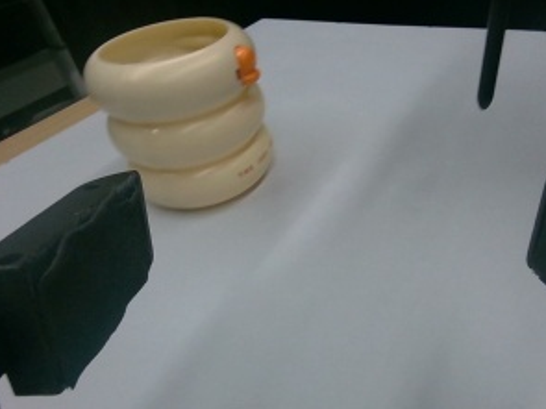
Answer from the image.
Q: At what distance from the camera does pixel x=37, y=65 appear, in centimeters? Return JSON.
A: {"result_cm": 162}
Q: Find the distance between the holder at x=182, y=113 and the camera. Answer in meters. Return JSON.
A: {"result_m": 0.23}
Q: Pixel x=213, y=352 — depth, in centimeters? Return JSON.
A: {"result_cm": 19}
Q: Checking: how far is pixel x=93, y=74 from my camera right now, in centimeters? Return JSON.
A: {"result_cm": 23}
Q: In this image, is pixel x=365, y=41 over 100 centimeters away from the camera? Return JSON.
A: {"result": false}
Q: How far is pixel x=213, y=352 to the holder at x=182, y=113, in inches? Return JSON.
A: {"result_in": 5}
